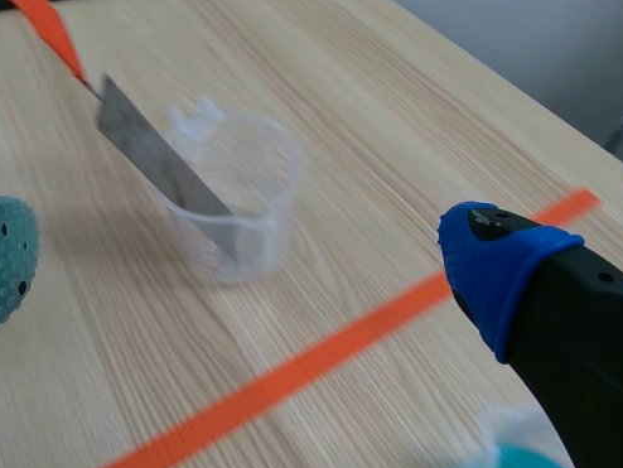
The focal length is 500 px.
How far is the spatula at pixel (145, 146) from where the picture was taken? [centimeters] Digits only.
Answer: 27.6
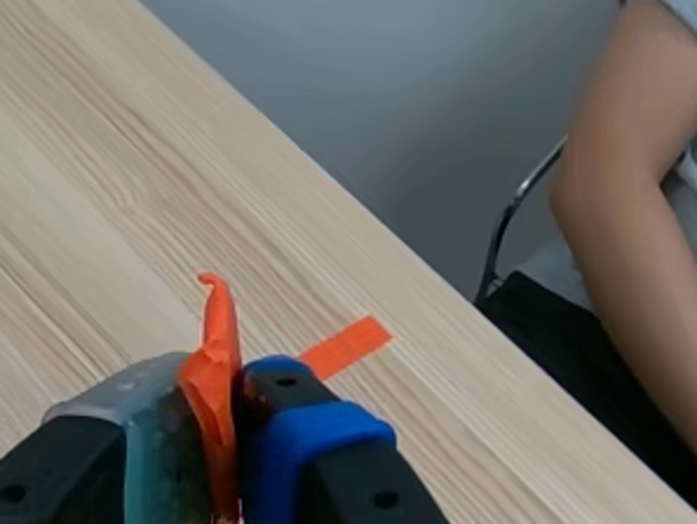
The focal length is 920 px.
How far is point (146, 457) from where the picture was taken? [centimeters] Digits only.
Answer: 10.3
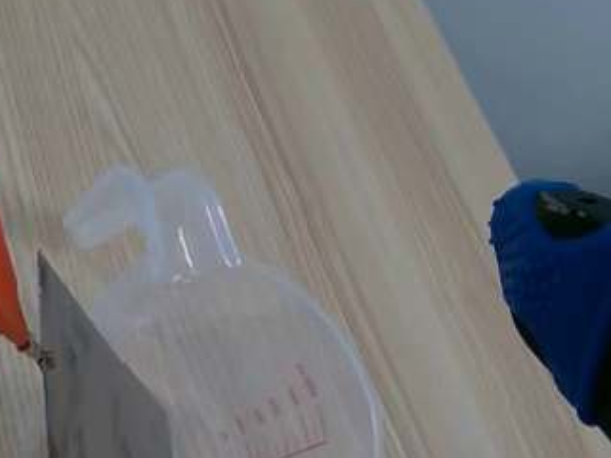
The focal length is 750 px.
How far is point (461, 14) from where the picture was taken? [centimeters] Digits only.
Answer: 78.1
